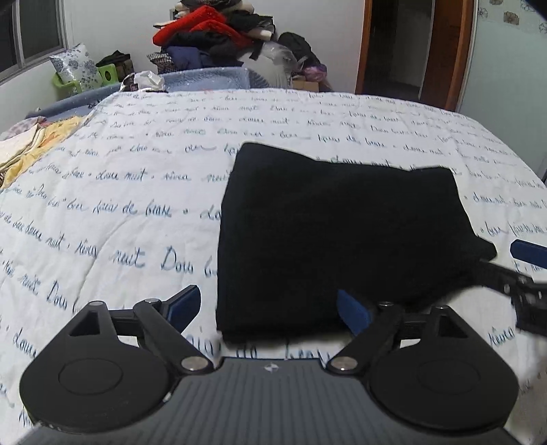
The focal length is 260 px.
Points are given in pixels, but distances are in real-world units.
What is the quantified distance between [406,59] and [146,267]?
13.445 ft

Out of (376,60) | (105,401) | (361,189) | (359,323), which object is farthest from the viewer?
(376,60)

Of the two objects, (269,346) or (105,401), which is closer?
(105,401)

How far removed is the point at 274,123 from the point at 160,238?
307mm

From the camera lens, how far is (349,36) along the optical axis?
5.710 feet

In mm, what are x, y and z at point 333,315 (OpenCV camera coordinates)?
(44, 59, 166)

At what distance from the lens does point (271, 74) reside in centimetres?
162.9

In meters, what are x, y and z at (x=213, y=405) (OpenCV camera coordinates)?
(-0.012, 0.038, 0.045)

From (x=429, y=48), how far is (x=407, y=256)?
291.1 centimetres

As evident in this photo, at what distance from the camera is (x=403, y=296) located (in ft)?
0.56

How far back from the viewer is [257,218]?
0.745ft

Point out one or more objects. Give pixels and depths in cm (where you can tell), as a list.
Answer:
- white quilt [143,191]: 30.2 cm
- floral pillow [77,65]

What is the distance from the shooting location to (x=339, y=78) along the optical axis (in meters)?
2.05

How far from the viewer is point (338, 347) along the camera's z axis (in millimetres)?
172

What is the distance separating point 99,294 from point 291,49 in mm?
2157

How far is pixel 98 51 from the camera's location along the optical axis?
5.847 ft

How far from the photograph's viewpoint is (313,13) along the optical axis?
1615 millimetres

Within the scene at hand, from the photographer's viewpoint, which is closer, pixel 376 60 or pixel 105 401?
pixel 105 401
